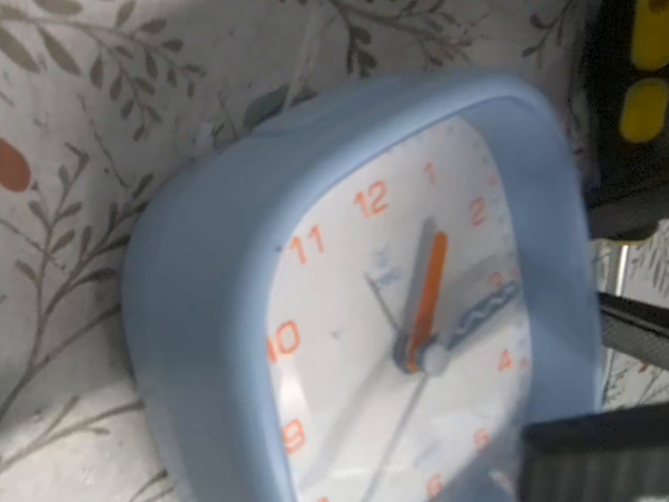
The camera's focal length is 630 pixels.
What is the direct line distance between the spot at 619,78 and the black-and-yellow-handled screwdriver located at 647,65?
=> 0.7 cm
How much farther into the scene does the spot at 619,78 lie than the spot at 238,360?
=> 12.3 cm
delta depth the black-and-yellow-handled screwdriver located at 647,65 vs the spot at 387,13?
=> 5.2 cm
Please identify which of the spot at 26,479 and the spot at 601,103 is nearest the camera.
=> the spot at 26,479
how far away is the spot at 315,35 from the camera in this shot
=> 13.9 cm
